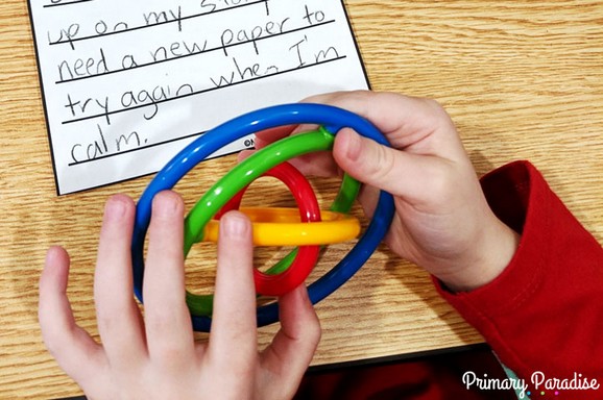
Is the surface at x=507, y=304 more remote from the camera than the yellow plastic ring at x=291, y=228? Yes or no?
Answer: yes
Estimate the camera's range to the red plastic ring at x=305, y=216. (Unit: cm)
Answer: Depth: 36.6cm.
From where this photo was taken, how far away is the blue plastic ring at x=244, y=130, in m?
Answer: Approximately 0.344m.
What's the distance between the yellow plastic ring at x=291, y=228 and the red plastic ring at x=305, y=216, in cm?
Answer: Estimated: 2.1cm.
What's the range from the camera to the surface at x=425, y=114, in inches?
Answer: Looks like 15.6in.
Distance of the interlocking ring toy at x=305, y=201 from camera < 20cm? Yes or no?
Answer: no
